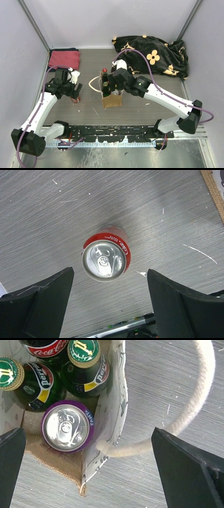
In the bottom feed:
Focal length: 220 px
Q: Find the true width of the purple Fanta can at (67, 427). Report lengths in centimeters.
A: about 6 centimetres
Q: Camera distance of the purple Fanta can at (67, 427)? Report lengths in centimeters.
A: about 25 centimetres
